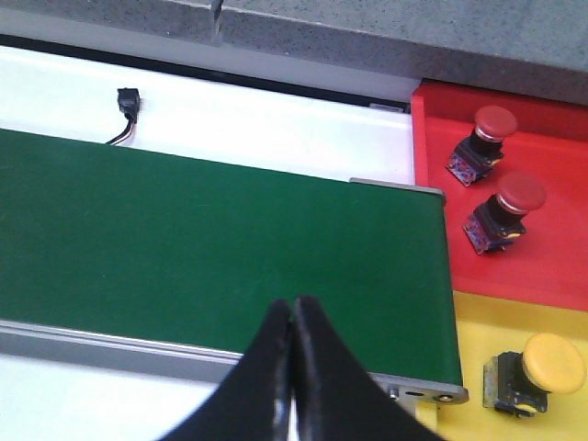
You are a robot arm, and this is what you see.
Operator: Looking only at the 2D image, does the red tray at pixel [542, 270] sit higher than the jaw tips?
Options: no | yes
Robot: yes
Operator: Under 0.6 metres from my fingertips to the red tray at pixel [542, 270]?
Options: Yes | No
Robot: Yes
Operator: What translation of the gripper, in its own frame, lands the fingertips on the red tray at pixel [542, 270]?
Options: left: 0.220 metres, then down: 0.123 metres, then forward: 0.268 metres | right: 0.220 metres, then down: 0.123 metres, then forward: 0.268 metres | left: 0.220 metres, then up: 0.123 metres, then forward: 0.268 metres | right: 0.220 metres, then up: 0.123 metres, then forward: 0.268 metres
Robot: right: 0.220 metres, then down: 0.123 metres, then forward: 0.268 metres
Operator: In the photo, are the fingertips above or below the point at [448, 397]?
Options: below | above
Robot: above
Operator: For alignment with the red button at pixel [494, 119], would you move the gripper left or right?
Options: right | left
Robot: right
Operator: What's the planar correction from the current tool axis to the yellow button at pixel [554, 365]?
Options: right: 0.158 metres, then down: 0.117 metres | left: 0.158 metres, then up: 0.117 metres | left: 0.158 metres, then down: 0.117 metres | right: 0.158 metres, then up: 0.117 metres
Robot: right: 0.158 metres, then down: 0.117 metres
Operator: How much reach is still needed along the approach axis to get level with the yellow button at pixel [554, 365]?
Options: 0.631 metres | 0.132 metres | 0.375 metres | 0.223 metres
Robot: 0.132 metres
